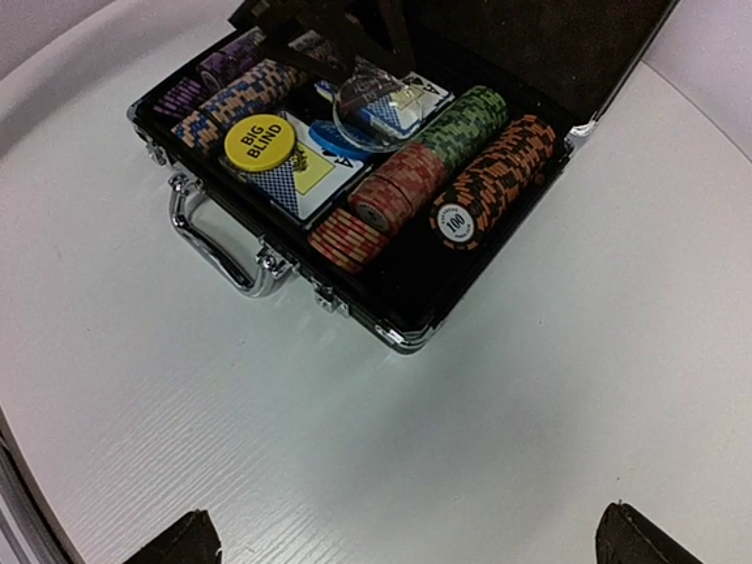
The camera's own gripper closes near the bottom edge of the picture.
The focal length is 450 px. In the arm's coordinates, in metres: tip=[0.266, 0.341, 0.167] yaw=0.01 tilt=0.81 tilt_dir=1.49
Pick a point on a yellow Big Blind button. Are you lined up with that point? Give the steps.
Yellow Big Blind button: at (257, 141)
Spot straight below the gripper: (380, 497)
Error right in the image: about -0.089 m
Error up in the image: about 0.228 m
Image right, in the arm's axes = (cos(yaw), sin(yaw)) = (cos(0.01), sin(0.01)) = (1.000, 0.010)
Image up, in the arm's axes = (-sin(yaw), cos(yaw)) = (-0.010, 1.000)
Move = error right * image right + error up * image up = -0.089 * (1.000, 0.010) + 0.228 * (-0.010, 1.000) = (-0.091, 0.227) m
Target = tip + move = (0.266, 0.341) + (-0.091, 0.227) = (0.175, 0.568) m
Distance to move = sqrt((-0.091)^2 + 0.227^2) = 0.245 m
Lined up (within 0.02 m)? 0.245 >= 0.02, so no
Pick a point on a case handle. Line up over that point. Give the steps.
Case handle: at (213, 248)
Spot straight below the gripper: (380, 497)
Error right in the image: about -0.114 m
Error up in the image: about 0.157 m
Image right, in the arm's axes = (cos(yaw), sin(yaw)) = (cos(0.01), sin(0.01)) = (1.000, 0.010)
Image up, in the arm's axes = (-sin(yaw), cos(yaw)) = (-0.010, 1.000)
Move = error right * image right + error up * image up = -0.114 * (1.000, 0.010) + 0.157 * (-0.010, 1.000) = (-0.116, 0.156) m
Target = tip + move = (0.266, 0.341) + (-0.116, 0.156) = (0.150, 0.497) m
Distance to move = sqrt((-0.116)^2 + 0.156^2) = 0.194 m
Lined up to begin with (within 0.02 m)? 0.194 >= 0.02, so no
